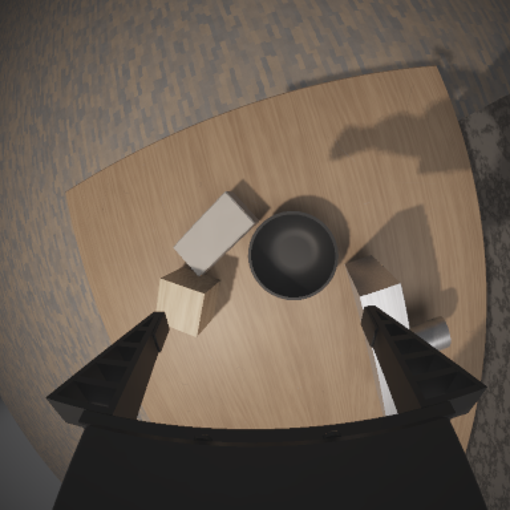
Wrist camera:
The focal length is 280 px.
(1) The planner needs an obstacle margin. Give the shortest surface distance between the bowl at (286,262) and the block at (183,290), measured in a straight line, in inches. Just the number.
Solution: 1.8
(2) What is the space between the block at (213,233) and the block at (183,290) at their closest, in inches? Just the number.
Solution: 0.2
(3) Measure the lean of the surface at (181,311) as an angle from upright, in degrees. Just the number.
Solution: 90
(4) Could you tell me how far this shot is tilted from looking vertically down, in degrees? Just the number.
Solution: 16
